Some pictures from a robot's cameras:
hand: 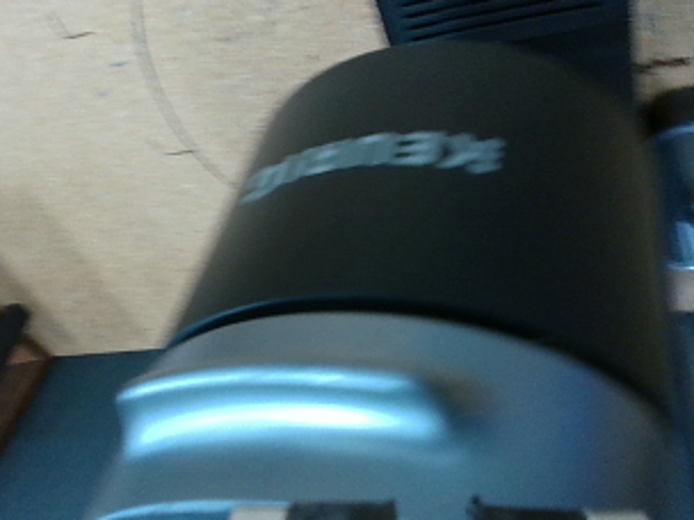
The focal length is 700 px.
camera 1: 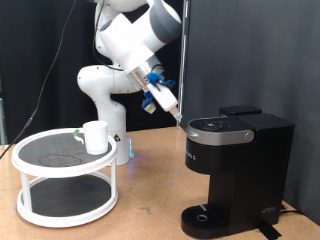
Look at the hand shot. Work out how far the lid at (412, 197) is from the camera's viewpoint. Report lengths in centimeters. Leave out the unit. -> 13.4
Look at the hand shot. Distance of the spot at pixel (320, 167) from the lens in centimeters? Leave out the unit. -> 14.9
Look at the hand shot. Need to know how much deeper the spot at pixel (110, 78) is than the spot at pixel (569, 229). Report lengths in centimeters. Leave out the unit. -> 32.0
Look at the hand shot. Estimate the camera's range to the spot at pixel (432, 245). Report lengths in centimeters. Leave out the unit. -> 12.6
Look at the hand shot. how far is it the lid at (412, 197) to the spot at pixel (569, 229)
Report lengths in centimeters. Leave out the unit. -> 3.1
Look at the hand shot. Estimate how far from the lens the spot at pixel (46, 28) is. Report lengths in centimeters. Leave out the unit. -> 43.5
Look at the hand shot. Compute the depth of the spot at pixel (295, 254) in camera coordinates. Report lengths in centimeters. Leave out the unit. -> 13.3
